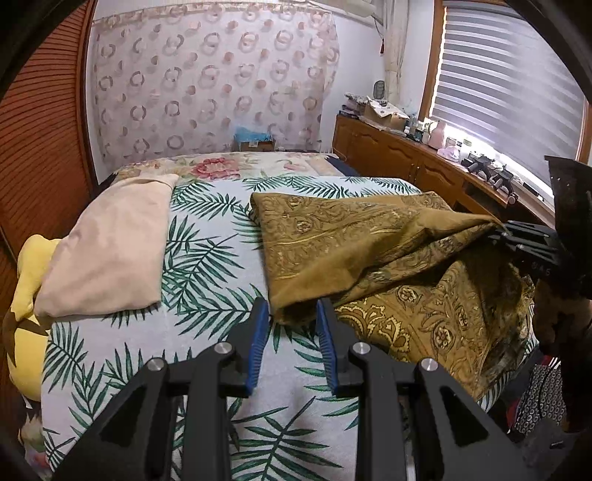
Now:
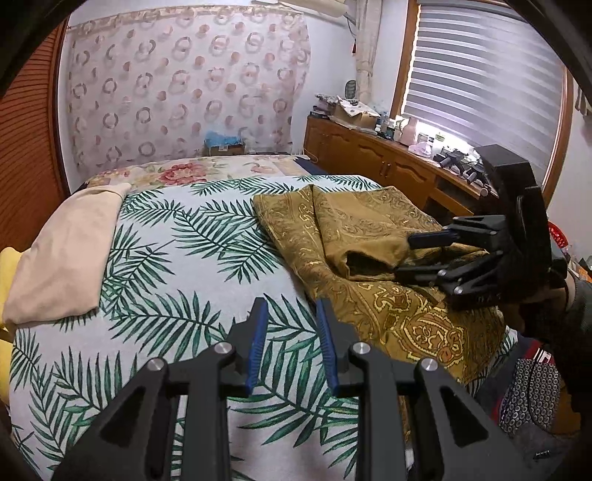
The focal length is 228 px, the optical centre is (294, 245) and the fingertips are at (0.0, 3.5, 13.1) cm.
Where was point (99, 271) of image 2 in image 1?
[158, 262]
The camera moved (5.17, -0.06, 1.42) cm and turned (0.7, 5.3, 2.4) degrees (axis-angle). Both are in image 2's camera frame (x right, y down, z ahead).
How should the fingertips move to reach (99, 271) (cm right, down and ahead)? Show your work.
Match in image 1: (158, 262)
Lens distortion: too large to triangulate
Estimated depth ≈ 17.4 cm
Right of the camera ≈ -20.6 cm
Down from the camera ≈ 2.7 cm
Offset = (right, down, depth) − fingertips = (-20.6, 2.7, 17.4) − (0.0, 3.5, 13.1) = (-20.6, -0.8, 4.3) cm
Would closing now pinch that exact spot? no
